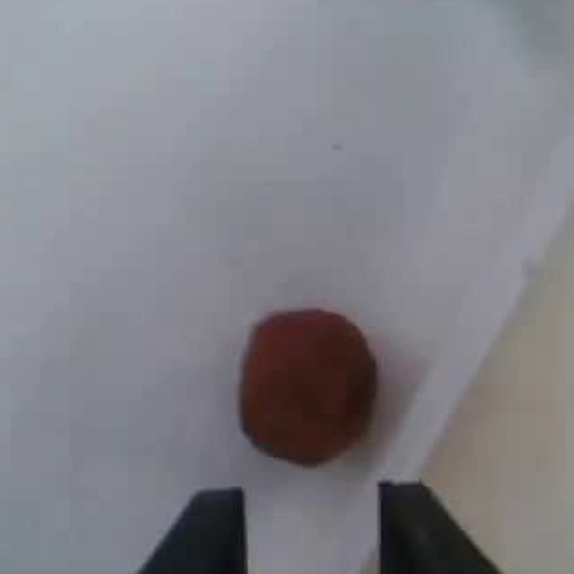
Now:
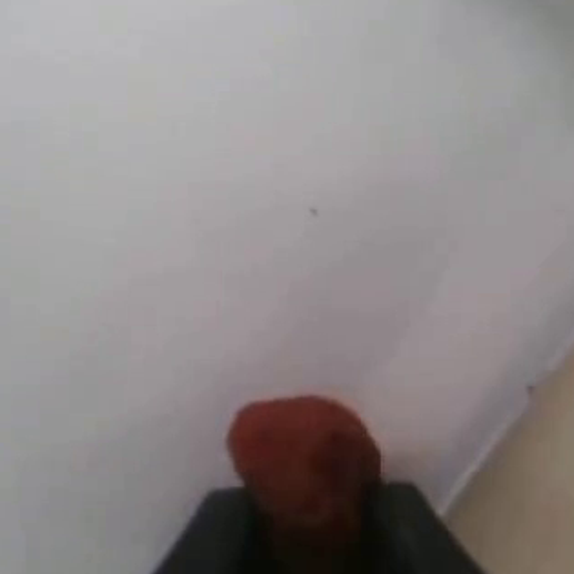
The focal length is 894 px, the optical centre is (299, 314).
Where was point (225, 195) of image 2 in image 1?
[212, 145]
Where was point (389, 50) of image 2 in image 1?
[343, 26]
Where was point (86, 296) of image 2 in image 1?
[99, 228]
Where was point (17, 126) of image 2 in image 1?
[41, 90]
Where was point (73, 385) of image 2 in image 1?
[89, 302]
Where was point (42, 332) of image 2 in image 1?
[64, 259]
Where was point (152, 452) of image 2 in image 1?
[154, 356]
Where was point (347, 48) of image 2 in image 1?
[309, 25]
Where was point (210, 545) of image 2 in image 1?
on the gripper
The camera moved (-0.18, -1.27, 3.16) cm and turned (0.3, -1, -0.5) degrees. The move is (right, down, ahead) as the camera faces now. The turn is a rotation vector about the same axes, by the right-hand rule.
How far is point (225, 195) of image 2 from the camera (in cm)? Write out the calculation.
Same point in image 1: (212, 145)
Lens distortion: small
With the camera's turn undone = (212, 145) rotated by (-0.3, 1, 0.5) degrees = (229, 149)
Disparity in y = 149 - 195 = -46 px
Pixels from centre = 149 - 314 = -165 px
Depth = (focal length * move down - pixels from centre * move ahead) / disparity = (894 * (-1.27) - (-165) * 3.16) / (-46) = (-1135.38 - (-521.4)) / (-46) = -613.98 / (-46) = 13.3 cm
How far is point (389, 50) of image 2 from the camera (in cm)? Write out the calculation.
Same point in image 1: (343, 26)
Lens distortion: small
With the camera's turn undone = (343, 26) rotated by (-0.3, 1, 0.5) degrees = (361, 31)
Disparity in x = 361 - 389 = -28 px
Pixels from centre = 361 - 299 = 62 px
Depth = (focal length * move right - pixels from centre * move ahead) / disparity = (894 * (-0.18) - 62 * 3.16) / (-28) = (-160.92 - 195.92) / (-28) = -356.84 / (-28) = 12.7 cm
